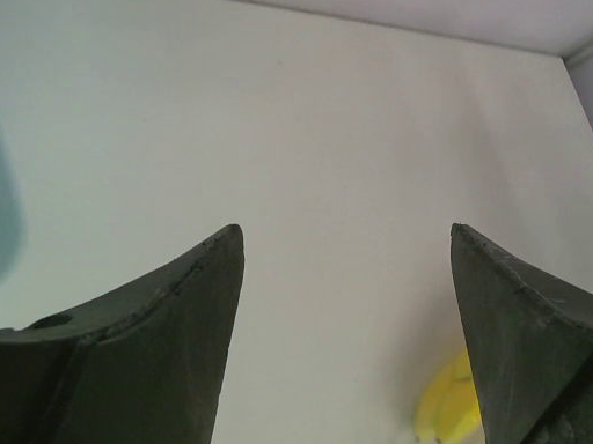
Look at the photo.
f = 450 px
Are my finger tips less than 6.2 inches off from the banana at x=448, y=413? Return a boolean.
false
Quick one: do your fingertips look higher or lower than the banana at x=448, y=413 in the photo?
higher
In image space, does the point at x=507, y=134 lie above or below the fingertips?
above
